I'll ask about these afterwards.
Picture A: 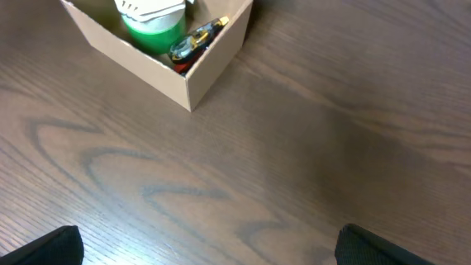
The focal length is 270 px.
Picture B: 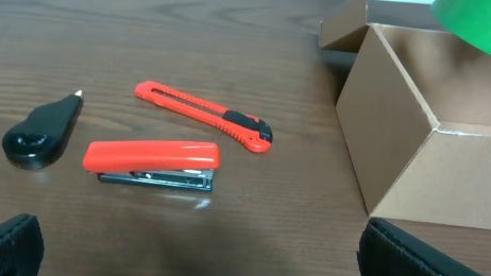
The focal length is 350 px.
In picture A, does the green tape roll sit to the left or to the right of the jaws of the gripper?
left
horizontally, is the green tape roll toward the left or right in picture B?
right
